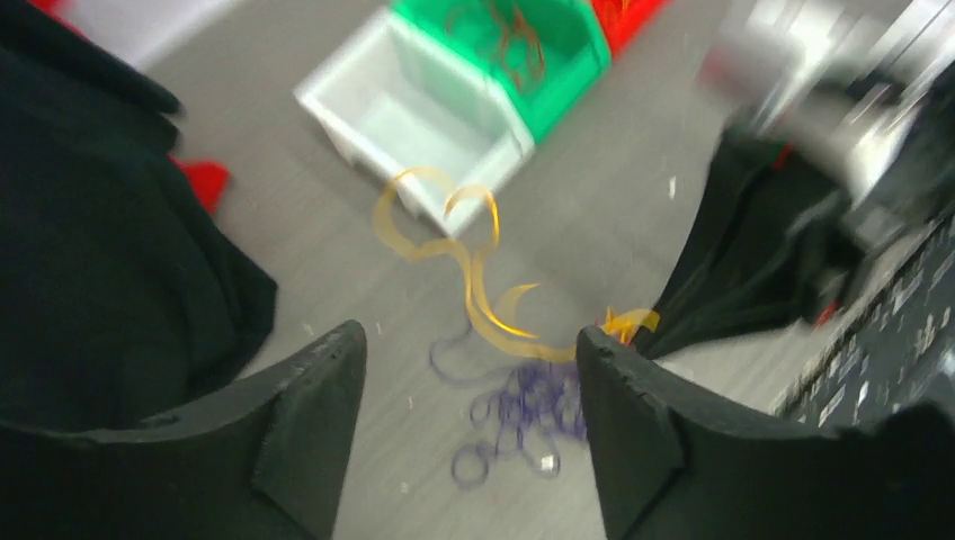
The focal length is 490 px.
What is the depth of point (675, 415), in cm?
7.7
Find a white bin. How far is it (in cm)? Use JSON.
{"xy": [409, 109], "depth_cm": 50.4}
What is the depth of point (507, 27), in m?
0.51
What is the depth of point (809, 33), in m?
0.14
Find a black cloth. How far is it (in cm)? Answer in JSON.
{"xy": [137, 309], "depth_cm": 35.7}
